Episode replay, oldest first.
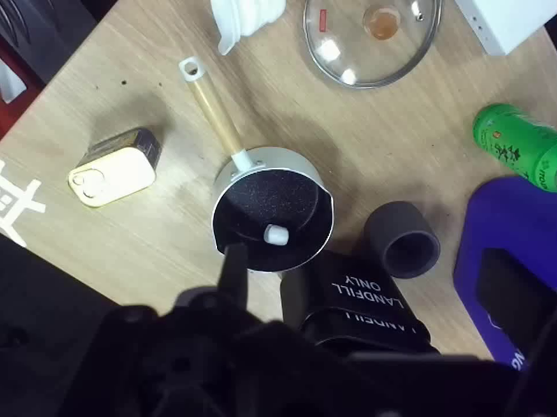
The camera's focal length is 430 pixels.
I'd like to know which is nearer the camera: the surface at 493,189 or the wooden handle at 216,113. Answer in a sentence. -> That's the wooden handle at 216,113.
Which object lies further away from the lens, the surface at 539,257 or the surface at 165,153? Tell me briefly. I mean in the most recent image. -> Looks like the surface at 165,153.
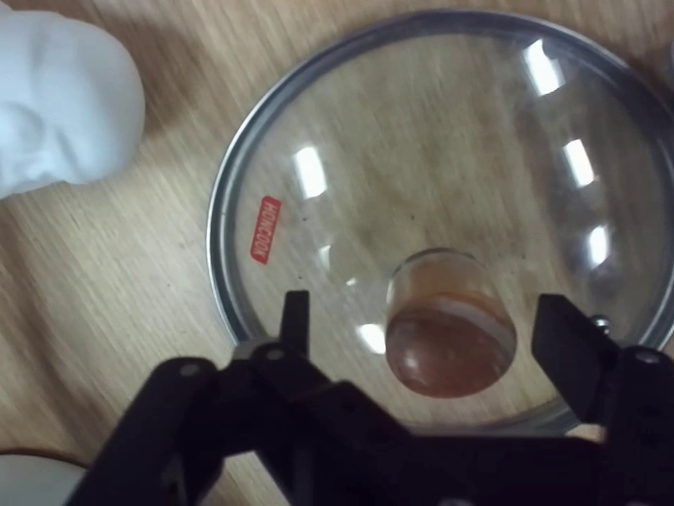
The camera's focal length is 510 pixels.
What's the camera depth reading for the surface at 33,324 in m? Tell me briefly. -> About 0.243m.
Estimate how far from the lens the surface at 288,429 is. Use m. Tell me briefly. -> Roughly 0.105m from the viewpoint.
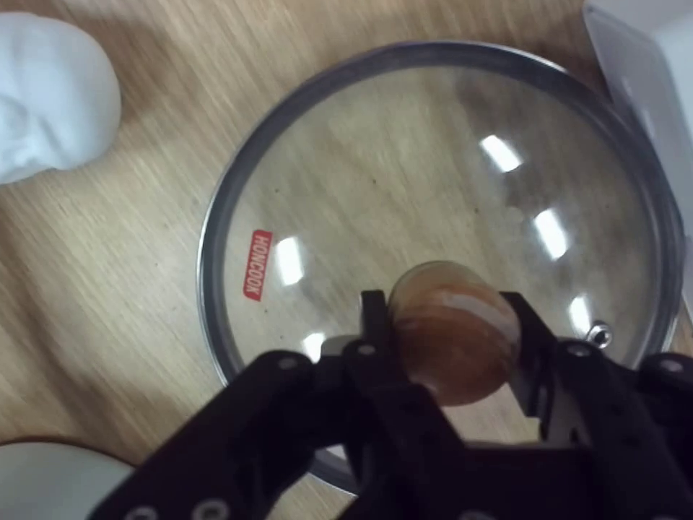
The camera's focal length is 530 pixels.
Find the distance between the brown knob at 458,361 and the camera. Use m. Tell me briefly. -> Approximately 0.139m.
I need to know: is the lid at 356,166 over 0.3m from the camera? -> no
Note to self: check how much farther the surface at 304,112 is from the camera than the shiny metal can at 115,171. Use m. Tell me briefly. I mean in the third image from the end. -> 0.081m.
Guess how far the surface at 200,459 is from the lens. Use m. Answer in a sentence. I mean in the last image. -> Its depth is about 0.089m.
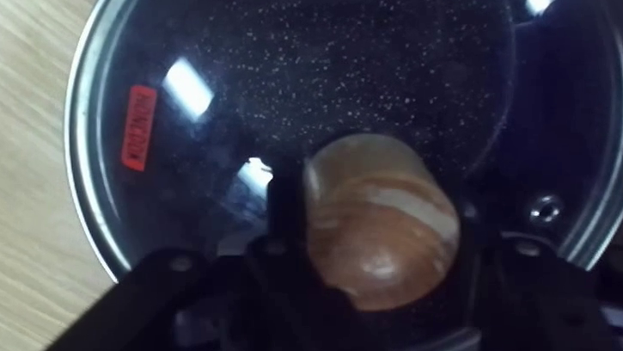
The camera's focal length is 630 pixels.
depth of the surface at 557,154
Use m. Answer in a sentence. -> It's about 0.193m away.
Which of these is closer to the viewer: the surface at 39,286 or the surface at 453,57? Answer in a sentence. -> The surface at 453,57 is closer to the camera.
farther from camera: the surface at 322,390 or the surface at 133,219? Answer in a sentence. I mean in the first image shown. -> The surface at 133,219 is further away.
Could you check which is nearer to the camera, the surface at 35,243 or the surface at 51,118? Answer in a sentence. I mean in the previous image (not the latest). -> I'd say the surface at 51,118.
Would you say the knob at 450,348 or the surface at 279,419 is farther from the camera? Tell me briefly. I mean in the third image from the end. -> The knob at 450,348, I'd say.
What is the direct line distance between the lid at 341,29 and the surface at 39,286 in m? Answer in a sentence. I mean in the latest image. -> My estimate is 0.217m.
